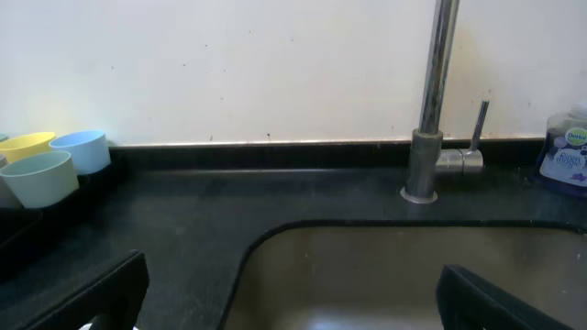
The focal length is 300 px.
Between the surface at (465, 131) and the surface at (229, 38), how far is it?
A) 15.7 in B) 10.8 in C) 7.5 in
A)

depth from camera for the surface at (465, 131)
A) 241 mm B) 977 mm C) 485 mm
C)

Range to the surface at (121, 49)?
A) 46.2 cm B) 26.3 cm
A)

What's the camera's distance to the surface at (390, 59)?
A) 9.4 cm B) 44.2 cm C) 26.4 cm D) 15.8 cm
B)

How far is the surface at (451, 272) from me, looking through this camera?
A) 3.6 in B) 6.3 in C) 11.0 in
A)

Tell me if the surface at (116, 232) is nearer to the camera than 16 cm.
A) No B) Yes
A)

